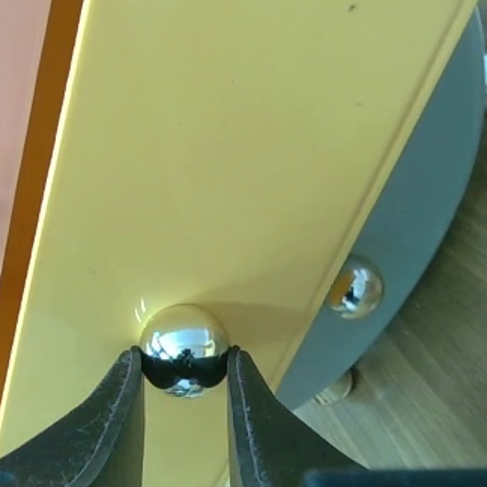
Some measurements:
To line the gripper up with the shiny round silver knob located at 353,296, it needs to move 55mm to the right.
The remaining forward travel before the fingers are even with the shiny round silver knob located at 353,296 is 47mm.
